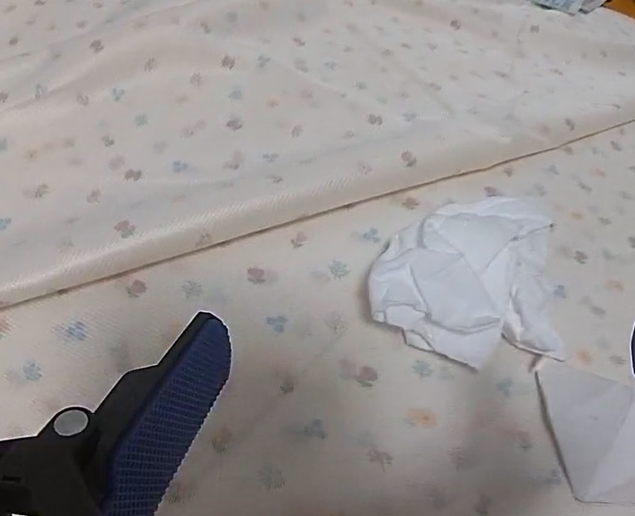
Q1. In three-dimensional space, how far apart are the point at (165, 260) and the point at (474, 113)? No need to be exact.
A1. Around 19 cm.

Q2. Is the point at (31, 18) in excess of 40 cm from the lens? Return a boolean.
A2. False

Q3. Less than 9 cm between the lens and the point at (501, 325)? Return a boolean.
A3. False

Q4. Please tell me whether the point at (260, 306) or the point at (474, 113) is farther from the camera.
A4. The point at (474, 113).

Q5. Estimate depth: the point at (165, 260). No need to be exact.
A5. Around 19 cm.

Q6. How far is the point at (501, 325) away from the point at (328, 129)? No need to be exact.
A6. Around 13 cm.

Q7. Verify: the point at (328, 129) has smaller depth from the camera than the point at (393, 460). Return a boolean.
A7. False

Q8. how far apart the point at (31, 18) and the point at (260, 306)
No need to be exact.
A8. Around 24 cm.

